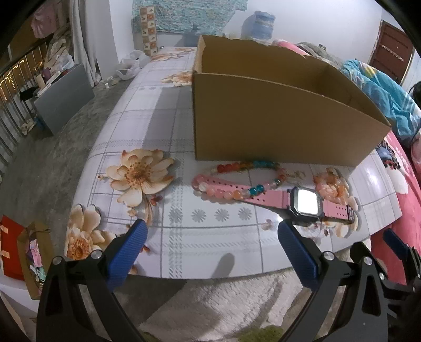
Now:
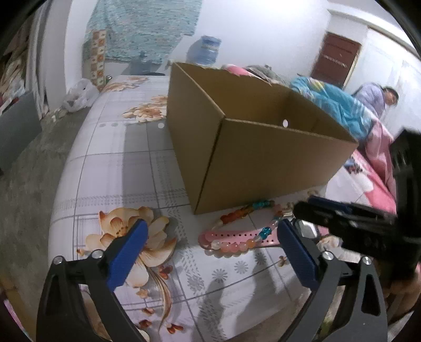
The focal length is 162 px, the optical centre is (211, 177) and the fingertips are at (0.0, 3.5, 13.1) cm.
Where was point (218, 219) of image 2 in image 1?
[214, 167]
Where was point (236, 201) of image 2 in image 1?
[238, 157]
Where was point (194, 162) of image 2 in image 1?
[194, 113]
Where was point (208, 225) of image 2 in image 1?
[203, 170]
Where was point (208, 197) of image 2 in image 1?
[204, 146]
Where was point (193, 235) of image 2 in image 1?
[188, 176]
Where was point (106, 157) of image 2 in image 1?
[139, 113]
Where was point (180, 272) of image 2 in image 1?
[166, 203]
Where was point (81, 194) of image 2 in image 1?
[113, 138]
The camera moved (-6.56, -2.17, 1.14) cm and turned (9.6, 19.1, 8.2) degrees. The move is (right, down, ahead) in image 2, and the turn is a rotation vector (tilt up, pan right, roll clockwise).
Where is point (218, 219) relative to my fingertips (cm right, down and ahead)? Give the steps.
Same point in image 1: (214, 167)
Lens distortion: small
With the camera's turn undone = (214, 167) rotated by (-9.6, -19.1, -8.2) degrees = (159, 198)
Shift in x = 159 − 218 = -59 px
Pixels from centre = 159 − 211 = -52 px
Depth = (focal length × move right − pixels from centre × move ahead) ÷ shift = (162 × (-6.56) − (-52) × 1.14) ÷ (-59) = (-1062.72 − (-59.28)) ÷ (-59) = -1003.44 ÷ (-59) = 17.0 cm
Right of the camera = (x − centre x) × depth ÷ focal length = (218 − 211) × 17.0 ÷ 162 = 0.7 cm
Down from the camera = (y − centre y) × depth ÷ focal length = (219 − 177) × 17.0 ÷ 162 = 4.4 cm
Offset = (right, down, depth) − fingertips = (0.7, 4.4, 17.0) − (0.0, 3.5, 13.1) = (0.7, 0.9, 3.9) cm
Between the fingers? no
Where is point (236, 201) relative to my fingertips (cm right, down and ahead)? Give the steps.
Same point in image 1: (238, 157)
Lens distortion: small
With the camera's turn undone = (238, 157) rotated by (-9.6, -19.1, -8.2) degrees = (182, 185)
Shift in x = 182 − 236 = -54 px
Pixels from centre = 182 − 211 = -29 px
Depth = (focal length × move right − pixels from centre × move ahead) ÷ shift = (162 × (-6.56) − (-29) × 1.14) ÷ (-54) = (-1062.72 − (-33.06)) ÷ (-54) = -1029.66 ÷ (-54) = 19.1 cm
Right of the camera = (x − centre x) × depth ÷ focal length = (236 − 211) × 19.1 ÷ 162 = 2.9 cm
Down from the camera = (y − centre y) × depth ÷ focal length = (201 − 177) × 19.1 ÷ 162 = 2.8 cm
Offset = (right, down, depth) − fingertips = (2.9, 2.8, 19.1) − (0.0, 3.5, 13.1) = (2.9, -0.7, 6.0) cm
Between the fingers? no
